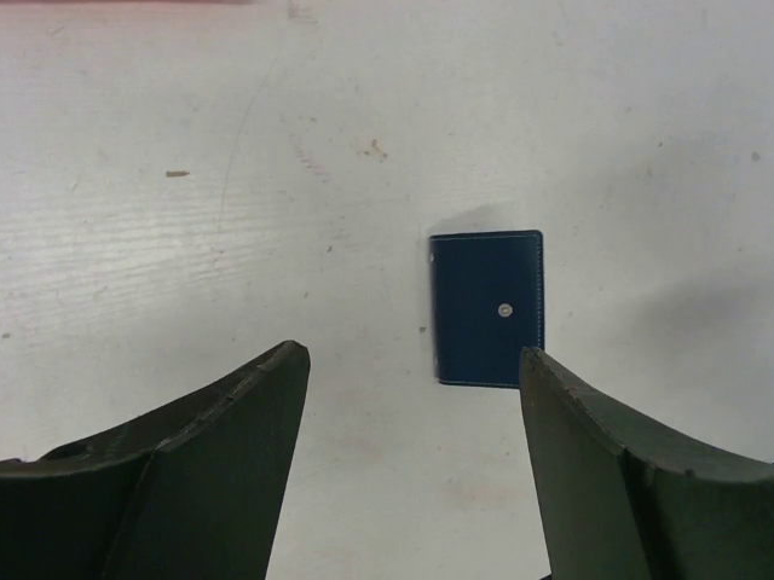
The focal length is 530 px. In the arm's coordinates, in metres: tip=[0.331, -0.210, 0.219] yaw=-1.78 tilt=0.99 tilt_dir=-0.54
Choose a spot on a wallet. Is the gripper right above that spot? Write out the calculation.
Wallet: at (486, 265)
Where the gripper would land: (281, 330)
Gap right in the image: about 0.129 m
Gap up in the image: about 0.044 m
Image right, in the arm's axes = (cos(yaw), sin(yaw)) = (cos(-1.78), sin(-1.78)) = (-0.208, -0.978)
Image up, in the arm's axes = (-sin(yaw), cos(yaw)) = (0.978, -0.208)
Move = gap right * image right + gap up * image up = 0.129 * (-0.208, -0.978) + 0.044 * (0.978, -0.208) = (0.016, -0.135) m
Goal = tip + move = (0.331, -0.210) + (0.016, -0.135) = (0.347, -0.345) m
Length of the move = sqrt(0.016^2 + (-0.135)^2) = 0.136 m
Lined up (within 0.02 m)? 0.136 >= 0.02, so no
